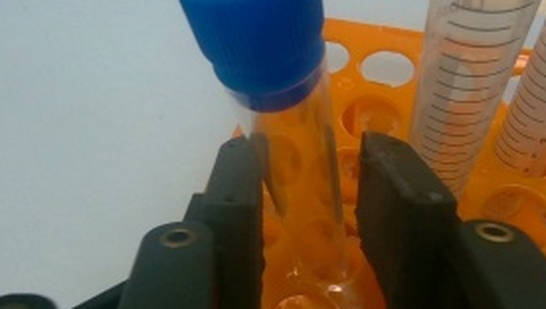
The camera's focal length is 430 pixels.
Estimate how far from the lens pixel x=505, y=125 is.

Approx. 116 millimetres.

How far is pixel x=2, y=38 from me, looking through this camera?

Approx. 256 millimetres.

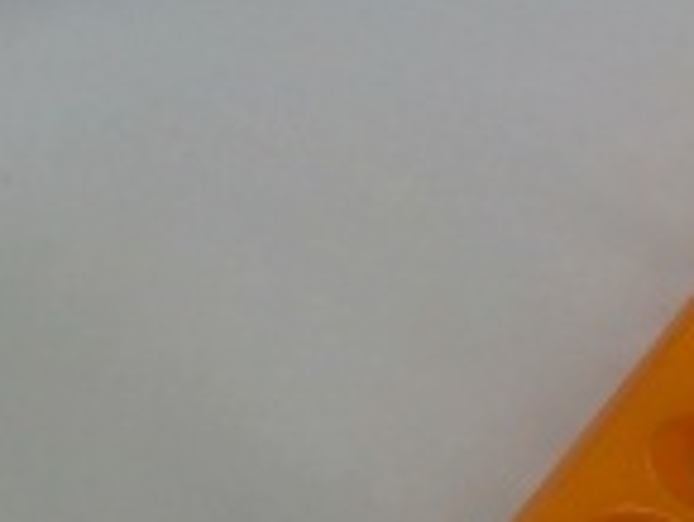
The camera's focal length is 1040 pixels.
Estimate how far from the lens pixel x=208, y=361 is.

Approx. 233 millimetres.

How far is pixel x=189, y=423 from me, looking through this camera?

Approx. 221 millimetres.

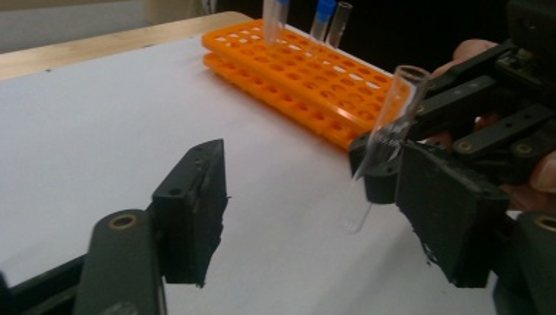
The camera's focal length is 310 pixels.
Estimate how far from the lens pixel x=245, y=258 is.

Approx. 222 millimetres.

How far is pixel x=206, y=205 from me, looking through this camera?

Approx. 81 millimetres.

